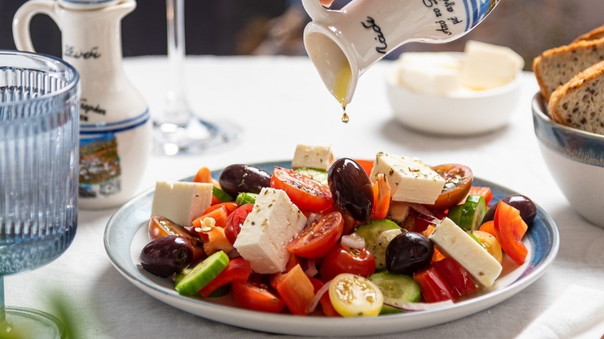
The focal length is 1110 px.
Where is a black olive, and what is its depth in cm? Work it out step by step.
Location: (351, 188)
Opposite edges: (337, 160), (366, 221)
Size in the image = sqrt((366 - 337)**2 + (221 - 160)**2) = 68 px
Real size ~ 3.6 cm
Distance from the camera = focal length * real size / size in the image = 1110 * 3.6 / 68 = 58.8 cm
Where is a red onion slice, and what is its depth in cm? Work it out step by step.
Location: (417, 305)
Opposite edges: (383, 303), (453, 304)
Size in the image = sqrt((453 - 383)**2 + (304 - 303)**2) = 70 px
Real size ~ 3.4 cm
Distance from the camera = focal length * real size / size in the image = 1110 * 3.4 / 70 = 53.9 cm
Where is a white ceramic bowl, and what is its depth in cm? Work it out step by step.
Location: (454, 108)
Opposite edges: (392, 108), (514, 109)
Size in the image = sqrt((514 - 392)**2 + (109 - 108)**2) = 122 px
Real size ~ 9.4 cm
Distance from the camera = focal length * real size / size in the image = 1110 * 9.4 / 122 = 85.5 cm
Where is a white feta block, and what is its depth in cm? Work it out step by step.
Location: (269, 231)
Opposite edges: (257, 272), (282, 190)
Size in the image = sqrt((282 - 257)**2 + (272 - 190)**2) = 86 px
Real size ~ 4.4 cm
Distance from the camera = focal length * real size / size in the image = 1110 * 4.4 / 86 = 56.8 cm
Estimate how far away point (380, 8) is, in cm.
56.6
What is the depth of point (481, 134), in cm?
86.8
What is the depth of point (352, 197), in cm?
58.5
